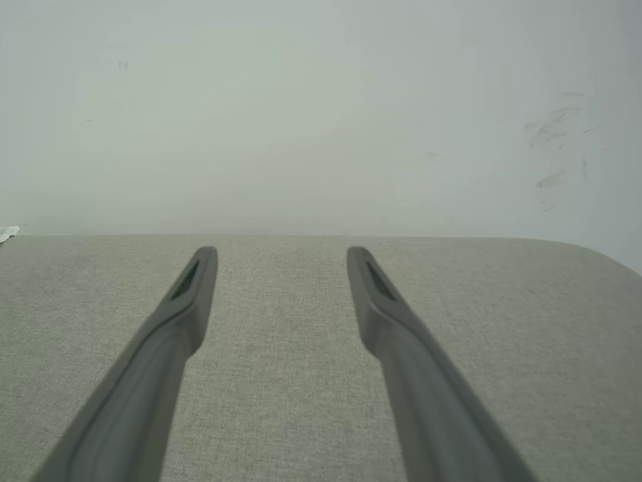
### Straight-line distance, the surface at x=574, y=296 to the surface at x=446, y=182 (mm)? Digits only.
321

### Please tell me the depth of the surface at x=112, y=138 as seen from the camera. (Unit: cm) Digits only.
59.5

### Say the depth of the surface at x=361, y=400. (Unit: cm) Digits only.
23.0

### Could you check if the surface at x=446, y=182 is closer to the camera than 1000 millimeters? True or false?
true

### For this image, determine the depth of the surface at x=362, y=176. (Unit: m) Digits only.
0.620

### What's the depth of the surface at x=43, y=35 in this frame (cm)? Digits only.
51.2

